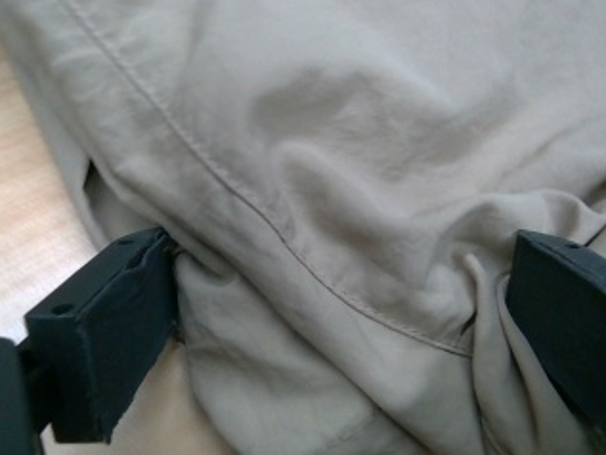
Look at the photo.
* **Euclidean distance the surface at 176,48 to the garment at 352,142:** 2.0 inches
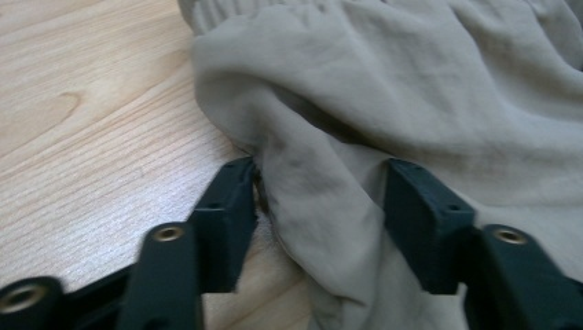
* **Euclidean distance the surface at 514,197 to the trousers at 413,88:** 2.1 inches
